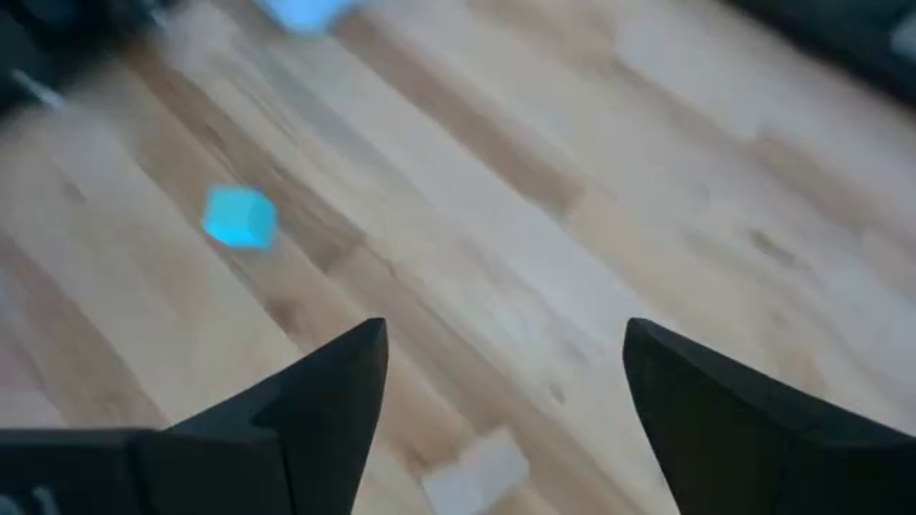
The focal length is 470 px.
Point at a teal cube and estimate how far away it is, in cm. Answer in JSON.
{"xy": [241, 216], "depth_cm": 29.4}
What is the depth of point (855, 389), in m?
0.27
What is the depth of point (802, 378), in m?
0.27
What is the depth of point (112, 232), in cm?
33.2
